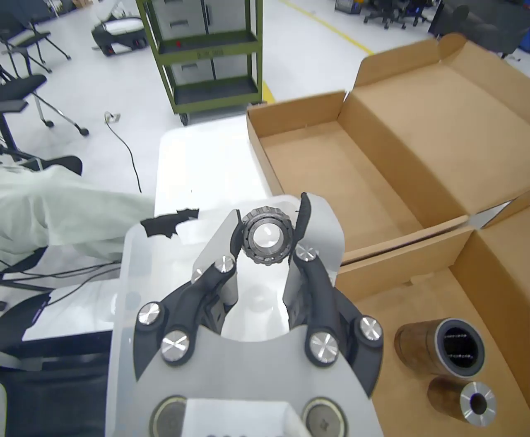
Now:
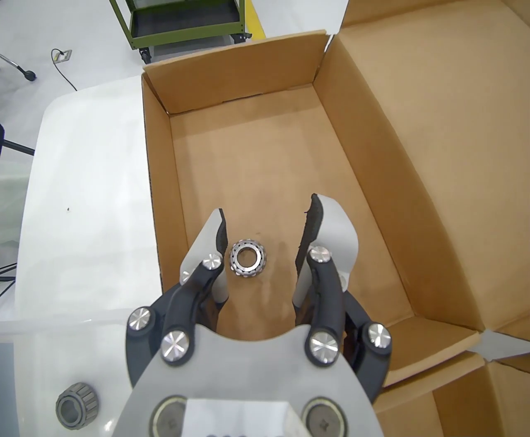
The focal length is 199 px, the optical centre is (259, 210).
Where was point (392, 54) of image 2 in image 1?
[383, 98]
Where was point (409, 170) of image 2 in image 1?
[403, 149]
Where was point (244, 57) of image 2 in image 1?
[301, 106]
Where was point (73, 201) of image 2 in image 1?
[195, 188]
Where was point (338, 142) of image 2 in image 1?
[358, 149]
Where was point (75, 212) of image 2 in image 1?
[197, 194]
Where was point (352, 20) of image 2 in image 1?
[362, 82]
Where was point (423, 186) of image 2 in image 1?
[412, 154]
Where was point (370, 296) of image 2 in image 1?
[398, 227]
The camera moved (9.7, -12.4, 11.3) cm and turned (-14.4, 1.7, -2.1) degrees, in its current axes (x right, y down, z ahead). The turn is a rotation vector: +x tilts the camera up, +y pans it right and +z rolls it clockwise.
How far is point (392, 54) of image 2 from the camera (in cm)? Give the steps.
Same point in image 1: (383, 98)
Lens distortion: too large to triangulate
Depth by eye ≈ 17.8 cm
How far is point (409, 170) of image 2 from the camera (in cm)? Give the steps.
Same point in image 1: (403, 149)
Lens distortion: too large to triangulate
Depth by eye ≈ 15.4 cm
